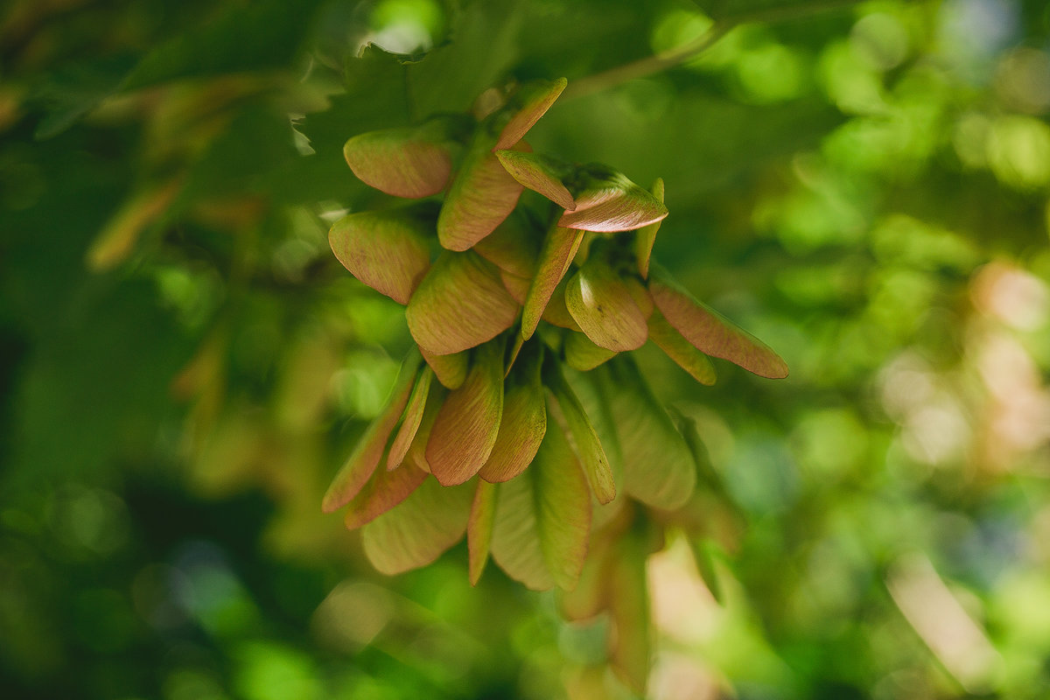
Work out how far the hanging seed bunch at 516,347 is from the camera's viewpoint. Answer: 20.4 cm, roughly.
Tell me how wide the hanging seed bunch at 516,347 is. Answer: Looks like 10.0 cm.
